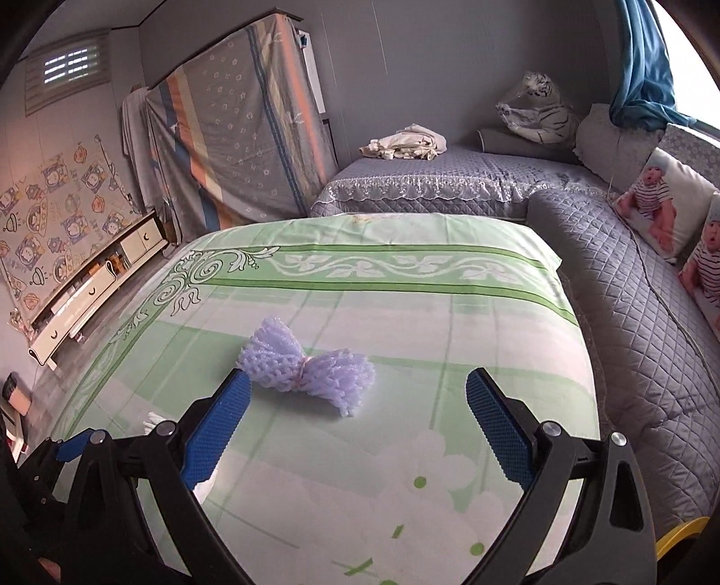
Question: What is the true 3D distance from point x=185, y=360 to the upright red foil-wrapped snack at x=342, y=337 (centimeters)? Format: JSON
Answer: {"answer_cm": null}

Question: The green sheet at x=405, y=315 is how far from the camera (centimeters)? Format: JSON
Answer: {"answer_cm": 28.0}

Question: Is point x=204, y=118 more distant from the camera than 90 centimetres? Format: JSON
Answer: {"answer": true}

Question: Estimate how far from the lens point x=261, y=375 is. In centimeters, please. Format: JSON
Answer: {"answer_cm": 22.0}

